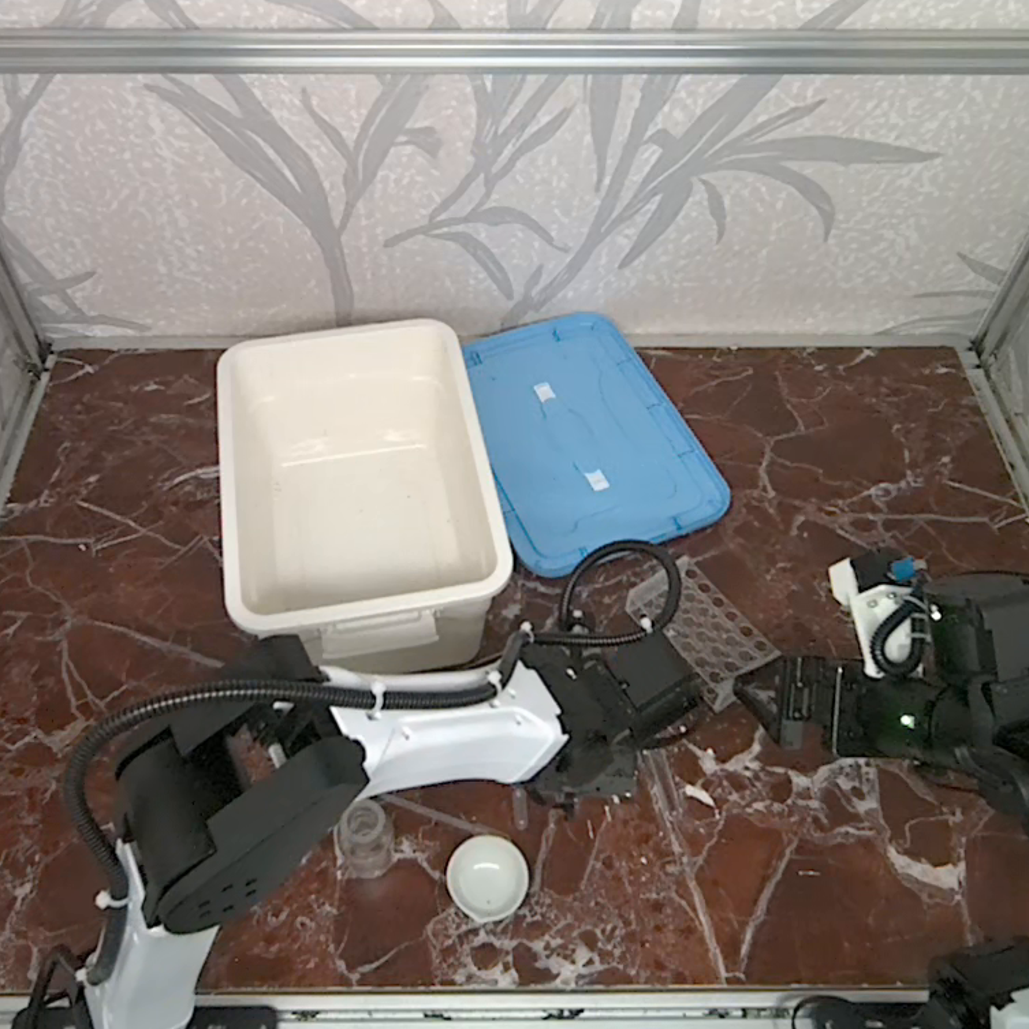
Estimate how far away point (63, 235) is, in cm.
115.2
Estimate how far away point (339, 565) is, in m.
1.044
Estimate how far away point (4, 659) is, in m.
0.971
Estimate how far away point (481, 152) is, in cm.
107.9
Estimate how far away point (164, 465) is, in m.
1.123
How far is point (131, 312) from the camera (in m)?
1.248
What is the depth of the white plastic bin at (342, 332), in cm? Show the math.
Edges: (224, 340), (459, 323)
Actual size ≈ 23.3 cm
Size in the image = √((459 - 224)² + (340 - 323)²) = 236 px
Focal length ≈ 1010 px
Depth = focal length × actual size / size in the image = 1010 × 23.3 / 236 = 99.7 cm
